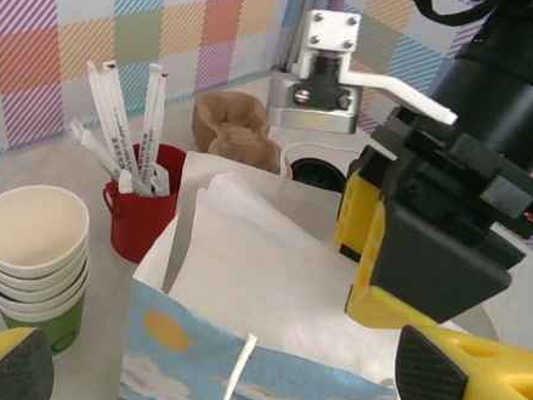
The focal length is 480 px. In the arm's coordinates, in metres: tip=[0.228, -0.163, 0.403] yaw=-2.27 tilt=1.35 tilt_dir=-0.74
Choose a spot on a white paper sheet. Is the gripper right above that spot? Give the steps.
White paper sheet: pixel (251, 268)
Going straight down, the gripper lands: below the picture
Offset right in the picture ≈ 0.036 m
Offset up in the picture ≈ 0.118 m
Picture right, in the arm's axes = (cos(yaw), sin(yaw)) = (cos(-2.27), sin(-2.27)) = (-0.644, -0.765)
Picture up, in the arm's axes = (-sin(yaw), cos(yaw)) = (0.765, -0.644)
Move = offset right · picture right + offset up · picture up = 0.036 · (-0.644, -0.765) + 0.118 · (0.765, -0.644) = (0.067, -0.104) m
New position = tip + move = (0.228, -0.163) + (0.067, -0.104) = (0.295, -0.267) m
Distance to move = √(0.067² + (-0.104)²) = 0.124 m
Lined up (within 0.02 m)? 0.124 ≥ 0.02, so no
